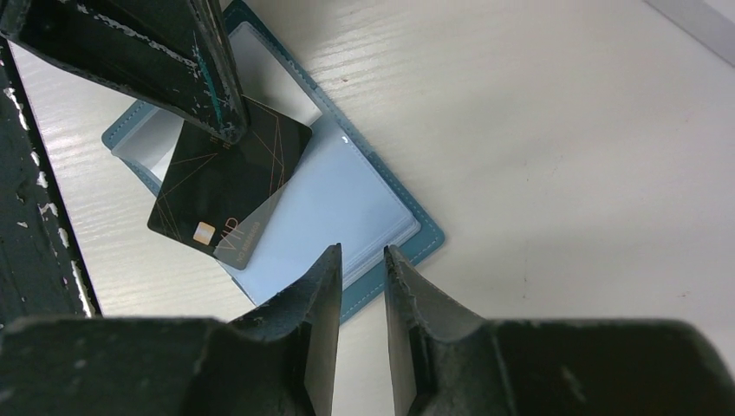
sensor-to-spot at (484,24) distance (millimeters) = 181
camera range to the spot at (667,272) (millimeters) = 188
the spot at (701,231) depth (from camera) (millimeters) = 184
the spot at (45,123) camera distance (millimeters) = 206
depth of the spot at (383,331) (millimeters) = 203
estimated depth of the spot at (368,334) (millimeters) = 204
